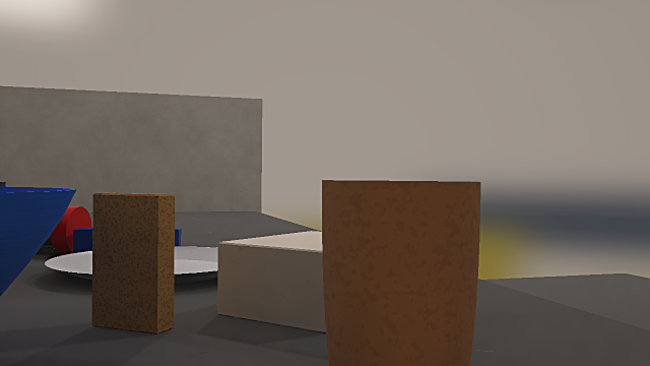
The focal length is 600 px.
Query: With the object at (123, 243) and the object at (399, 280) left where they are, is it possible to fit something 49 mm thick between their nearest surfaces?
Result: Yes
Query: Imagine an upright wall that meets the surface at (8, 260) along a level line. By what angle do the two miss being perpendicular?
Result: ~55°
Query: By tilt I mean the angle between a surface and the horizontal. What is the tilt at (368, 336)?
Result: ~86°
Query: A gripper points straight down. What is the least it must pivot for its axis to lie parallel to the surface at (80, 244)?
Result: ~0°
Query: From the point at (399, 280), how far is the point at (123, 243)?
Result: ~157 mm
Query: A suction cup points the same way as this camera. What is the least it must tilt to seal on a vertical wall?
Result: ~0°
